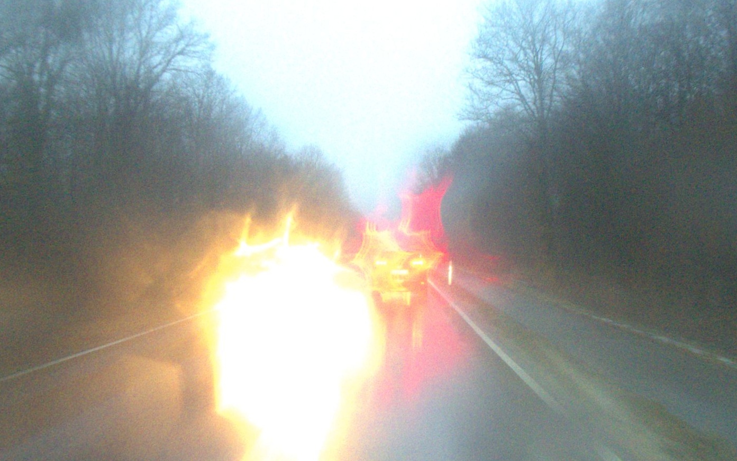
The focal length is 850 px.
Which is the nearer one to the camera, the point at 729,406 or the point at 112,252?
the point at 729,406

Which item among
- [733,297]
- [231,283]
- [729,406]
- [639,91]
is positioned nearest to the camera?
[729,406]

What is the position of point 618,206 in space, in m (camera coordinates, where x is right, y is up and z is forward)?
(10.28, 0.93, 34.53)

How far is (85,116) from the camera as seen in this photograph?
84.5ft

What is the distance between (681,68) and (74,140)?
1987cm

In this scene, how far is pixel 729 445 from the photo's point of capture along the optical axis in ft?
23.4

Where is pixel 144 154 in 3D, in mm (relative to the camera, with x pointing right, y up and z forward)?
(-8493, 2744, 33135)

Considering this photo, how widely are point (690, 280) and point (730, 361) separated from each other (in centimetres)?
1650

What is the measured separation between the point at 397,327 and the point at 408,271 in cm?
163

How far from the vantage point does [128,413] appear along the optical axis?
26.7ft

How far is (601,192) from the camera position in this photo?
3845 centimetres

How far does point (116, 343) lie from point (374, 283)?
1116cm

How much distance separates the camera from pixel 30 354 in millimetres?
13528

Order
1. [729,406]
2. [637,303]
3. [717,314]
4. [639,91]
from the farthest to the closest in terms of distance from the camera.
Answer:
[637,303], [639,91], [717,314], [729,406]

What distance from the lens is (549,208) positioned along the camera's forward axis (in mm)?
48133

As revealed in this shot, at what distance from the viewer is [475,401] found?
28.9 feet

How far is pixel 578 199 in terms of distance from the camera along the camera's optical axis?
4306 cm

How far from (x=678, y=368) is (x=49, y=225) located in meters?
34.8

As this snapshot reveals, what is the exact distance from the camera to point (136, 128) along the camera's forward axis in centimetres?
3113

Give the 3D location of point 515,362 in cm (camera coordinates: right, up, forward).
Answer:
(205, -176, 1180)

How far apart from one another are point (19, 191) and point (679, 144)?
68.1 feet

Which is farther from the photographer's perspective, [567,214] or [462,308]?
[567,214]

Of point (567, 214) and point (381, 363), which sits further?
point (567, 214)
